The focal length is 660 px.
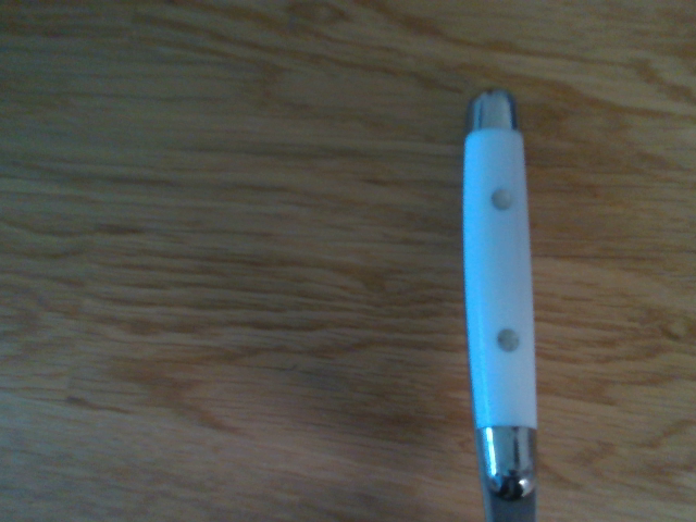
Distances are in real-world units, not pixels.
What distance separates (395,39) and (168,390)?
0.376ft

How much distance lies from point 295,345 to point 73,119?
0.294ft

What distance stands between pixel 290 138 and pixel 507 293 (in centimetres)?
7.4

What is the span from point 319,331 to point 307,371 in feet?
0.037

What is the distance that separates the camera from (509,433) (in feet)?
0.474

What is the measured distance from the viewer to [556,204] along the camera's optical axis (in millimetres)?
176

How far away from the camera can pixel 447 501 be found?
17.3 cm

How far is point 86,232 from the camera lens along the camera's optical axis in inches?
7.29

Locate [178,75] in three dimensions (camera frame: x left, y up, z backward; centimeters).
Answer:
(4.8, 5.0, -18.6)

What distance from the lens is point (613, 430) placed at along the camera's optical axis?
0.172 meters

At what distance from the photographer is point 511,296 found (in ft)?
0.492

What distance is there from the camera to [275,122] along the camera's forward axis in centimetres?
18.3

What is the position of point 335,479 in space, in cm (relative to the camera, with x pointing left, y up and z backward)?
(0.4, -6.0, -17.6)

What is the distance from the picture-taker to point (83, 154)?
18.7 centimetres

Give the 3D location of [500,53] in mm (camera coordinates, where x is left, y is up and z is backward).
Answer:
(-41, 55, -180)

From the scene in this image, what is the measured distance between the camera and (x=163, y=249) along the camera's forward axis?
0.183m

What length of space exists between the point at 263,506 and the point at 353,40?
0.129m

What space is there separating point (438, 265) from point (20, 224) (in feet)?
0.385
